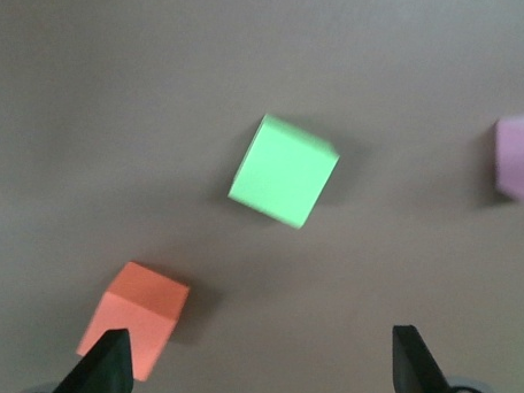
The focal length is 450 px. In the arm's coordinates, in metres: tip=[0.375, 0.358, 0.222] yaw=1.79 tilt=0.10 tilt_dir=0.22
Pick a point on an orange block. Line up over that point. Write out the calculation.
Orange block: pixel (135, 316)
Spot straight below the gripper: (274, 209)
Offset right in the image ~ -0.105 m
Offset up in the image ~ -0.080 m
Image right, in the arm's axes = (cos(yaw), sin(yaw)) = (cos(1.79), sin(1.79)) = (-0.217, 0.976)
Image up, in the arm's axes = (-sin(yaw), cos(yaw)) = (-0.976, -0.217)
Move = offset right * image right + offset up * image up = -0.105 * (-0.217, 0.976) + (-0.080) * (-0.976, -0.217) = (0.101, -0.085) m
Target = tip + move = (0.375, 0.358) + (0.101, -0.085) = (0.476, 0.273) m
Length of the move = sqrt(0.101**2 + (-0.085)**2) = 0.132 m
Lined up before moving (within 0.02 m)? 0.132 >= 0.02, so no
